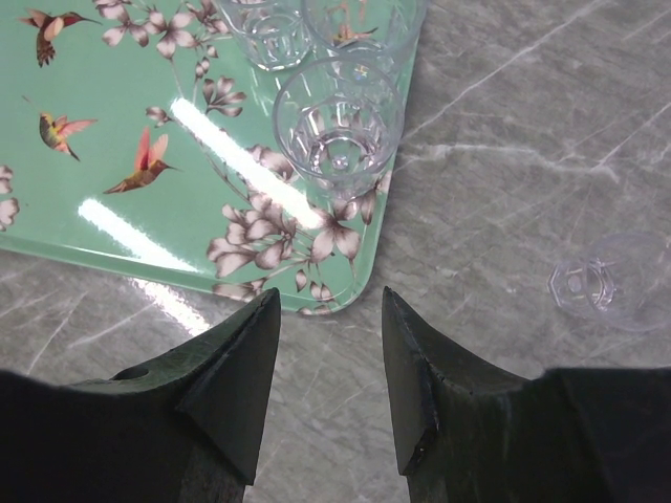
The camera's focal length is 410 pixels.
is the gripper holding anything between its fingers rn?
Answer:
No, it's empty
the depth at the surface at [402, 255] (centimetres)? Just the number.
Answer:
34.1
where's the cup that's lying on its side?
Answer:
It's on the grey surface, to the right of the tray.
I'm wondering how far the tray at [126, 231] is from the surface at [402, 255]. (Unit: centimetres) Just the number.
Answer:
23.3
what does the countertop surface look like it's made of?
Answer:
Grey marble or a marble-look material
